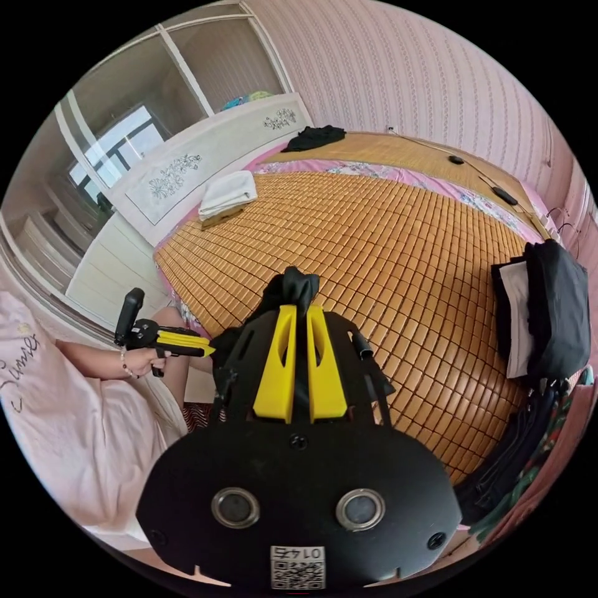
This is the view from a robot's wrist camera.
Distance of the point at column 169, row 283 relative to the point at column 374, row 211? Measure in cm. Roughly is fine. Roughly 79 cm.
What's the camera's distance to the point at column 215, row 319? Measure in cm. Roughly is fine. 42 cm, roughly.
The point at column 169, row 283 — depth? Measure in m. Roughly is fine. Approximately 0.59 m.
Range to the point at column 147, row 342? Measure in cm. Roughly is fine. I'd estimate 23 cm.
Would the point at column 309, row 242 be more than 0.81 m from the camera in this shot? No
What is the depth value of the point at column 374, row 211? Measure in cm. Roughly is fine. Somewhere near 46 cm.
